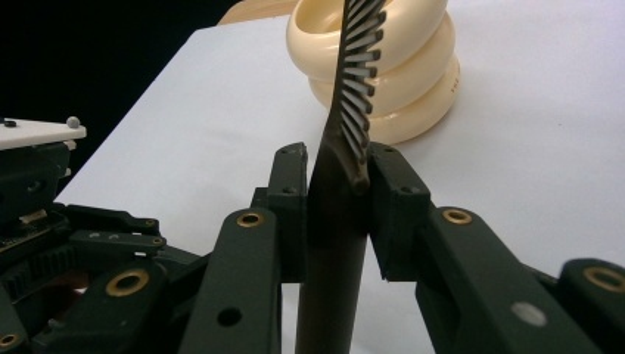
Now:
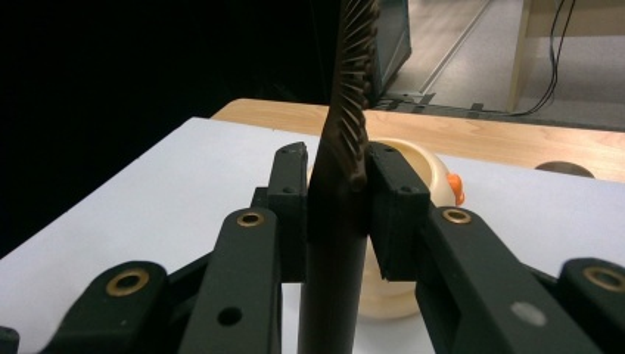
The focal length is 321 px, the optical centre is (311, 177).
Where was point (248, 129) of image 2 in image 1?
[250, 24]
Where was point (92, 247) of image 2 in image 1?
[133, 158]
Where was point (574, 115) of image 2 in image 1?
out of view
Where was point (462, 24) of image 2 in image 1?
out of view
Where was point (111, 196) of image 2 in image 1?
[139, 117]
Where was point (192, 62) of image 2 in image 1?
out of view
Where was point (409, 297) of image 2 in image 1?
[414, 110]
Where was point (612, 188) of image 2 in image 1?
out of view
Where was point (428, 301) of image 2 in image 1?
on the gripper
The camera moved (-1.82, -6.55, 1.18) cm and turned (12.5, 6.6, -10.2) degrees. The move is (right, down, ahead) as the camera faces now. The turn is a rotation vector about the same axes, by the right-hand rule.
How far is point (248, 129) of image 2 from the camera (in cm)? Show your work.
In image 1: (250, 24)
Lens distortion: small
With the camera's turn undone = (250, 24) rotated by (-12.5, -6.6, 10.2) degrees = (238, 89)
Parallax in y = 89 - 129 = -40 px
Pixels from centre = 89 - 177 = -88 px
Depth = (focal length × move down - pixels from centre × move ahead) / parallax = (321 × (-6.55) - (-88) × 1.18) / (-40) = (-2102.55 - (-103.84)) / (-40) = -1998.71 / (-40) = 50.0 cm
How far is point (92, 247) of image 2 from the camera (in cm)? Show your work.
In image 1: (133, 158)
Lens distortion: small
With the camera's turn undone = (133, 158) rotated by (-12.5, -6.6, 10.2) degrees = (82, 192)
Parallax in y = 192 - 247 = -55 px
Pixels from centre = 192 - 177 = 15 px
Depth = (focal length × move down - pixels from centre × move ahead) / parallax = (321 × (-6.55) - 15 × 1.18) / (-55) = (-2102.55 - 17.7) / (-55) = -2120.25 / (-55) = 38.5 cm
